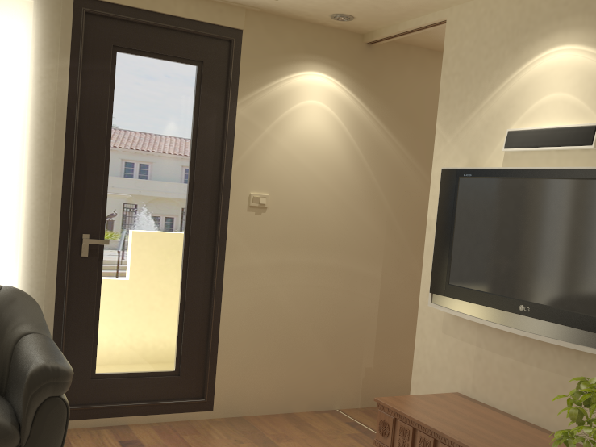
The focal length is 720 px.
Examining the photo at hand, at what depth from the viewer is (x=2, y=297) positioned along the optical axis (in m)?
3.68

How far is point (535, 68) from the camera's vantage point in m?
3.46

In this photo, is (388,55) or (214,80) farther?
(388,55)

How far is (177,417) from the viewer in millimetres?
4466

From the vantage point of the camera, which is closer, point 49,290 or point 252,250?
point 49,290

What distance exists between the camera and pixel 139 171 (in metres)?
4.32

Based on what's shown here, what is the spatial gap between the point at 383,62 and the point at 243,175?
130 cm

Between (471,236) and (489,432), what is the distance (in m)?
1.00

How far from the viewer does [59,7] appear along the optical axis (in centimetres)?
399

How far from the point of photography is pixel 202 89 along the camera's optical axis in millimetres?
4435

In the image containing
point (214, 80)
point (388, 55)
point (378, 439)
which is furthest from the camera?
point (388, 55)

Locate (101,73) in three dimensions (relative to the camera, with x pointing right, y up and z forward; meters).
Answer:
(-1.12, 0.85, 4.15)

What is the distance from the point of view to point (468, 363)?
12.2 feet

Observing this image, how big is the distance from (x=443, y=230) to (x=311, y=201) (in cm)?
122

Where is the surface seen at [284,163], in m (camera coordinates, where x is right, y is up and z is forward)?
(-0.09, 0.39, 4.69)

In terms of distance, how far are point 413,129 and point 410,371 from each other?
5.84ft

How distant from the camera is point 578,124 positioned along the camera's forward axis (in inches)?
124

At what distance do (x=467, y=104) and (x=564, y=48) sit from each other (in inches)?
26.6

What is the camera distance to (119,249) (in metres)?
4.30

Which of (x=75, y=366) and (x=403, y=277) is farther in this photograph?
(x=403, y=277)

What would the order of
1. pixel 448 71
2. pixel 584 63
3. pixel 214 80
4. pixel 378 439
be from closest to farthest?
pixel 584 63
pixel 378 439
pixel 448 71
pixel 214 80

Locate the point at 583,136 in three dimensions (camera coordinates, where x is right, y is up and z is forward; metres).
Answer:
(1.25, 0.38, 3.12)

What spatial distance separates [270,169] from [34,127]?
1.44 m
